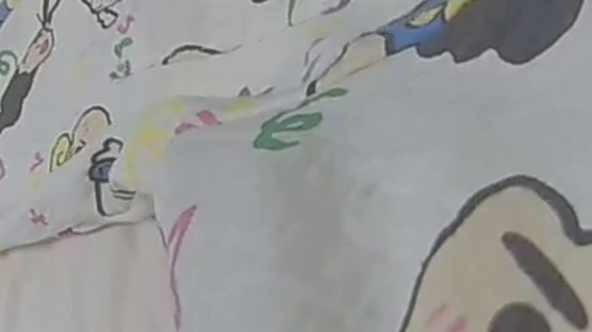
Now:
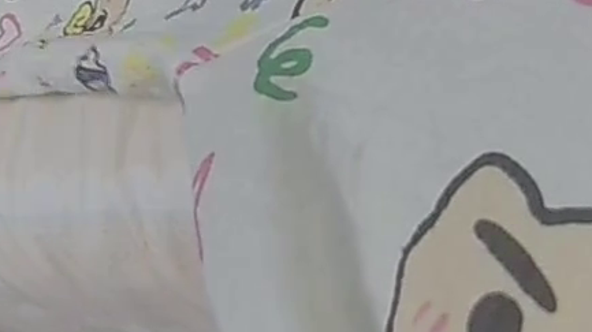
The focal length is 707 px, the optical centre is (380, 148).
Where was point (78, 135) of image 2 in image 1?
[73, 302]
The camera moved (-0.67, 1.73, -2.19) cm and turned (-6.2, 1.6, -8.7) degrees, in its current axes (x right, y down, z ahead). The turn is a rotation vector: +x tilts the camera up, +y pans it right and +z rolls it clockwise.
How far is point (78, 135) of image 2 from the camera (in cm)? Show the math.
Match in image 1: (73, 302)
Lens distortion: too large to triangulate
Depth by eye ~ 24.8 cm
